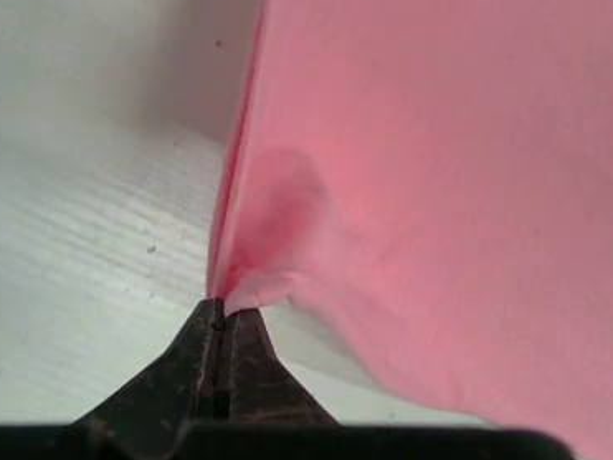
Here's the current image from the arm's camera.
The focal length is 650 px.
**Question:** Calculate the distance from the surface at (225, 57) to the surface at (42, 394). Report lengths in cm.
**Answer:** 13.0

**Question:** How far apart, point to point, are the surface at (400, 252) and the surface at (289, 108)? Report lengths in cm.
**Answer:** 6.4

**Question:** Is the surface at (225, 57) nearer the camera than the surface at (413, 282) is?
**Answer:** yes

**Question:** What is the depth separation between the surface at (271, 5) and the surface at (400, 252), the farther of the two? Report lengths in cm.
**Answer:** 3.4

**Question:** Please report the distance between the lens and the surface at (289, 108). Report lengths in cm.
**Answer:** 19.9

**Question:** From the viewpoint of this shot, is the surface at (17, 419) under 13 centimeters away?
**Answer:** no

